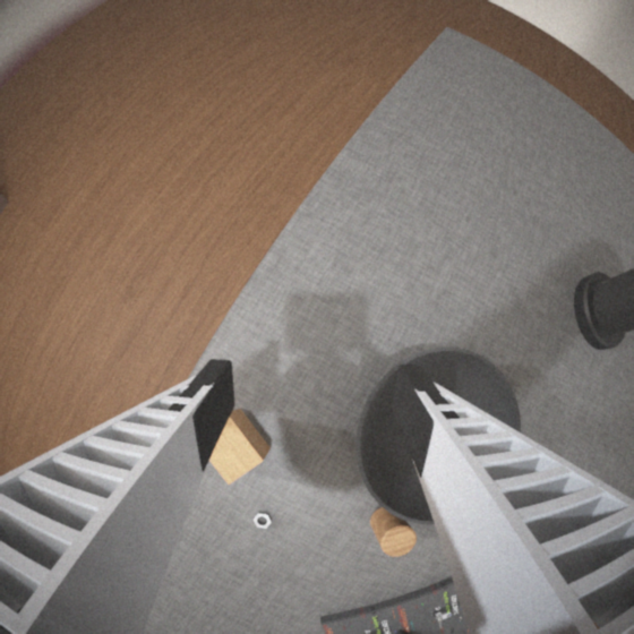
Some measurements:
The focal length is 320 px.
[request] does the book fall within 120 mm of gripper tips
[reply] No.
[request] does the bowl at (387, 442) fall within 64 mm of gripper tips
[reply] No.
[request] does the cylinder fall within 400 mm of gripper tips
[reply] Yes.
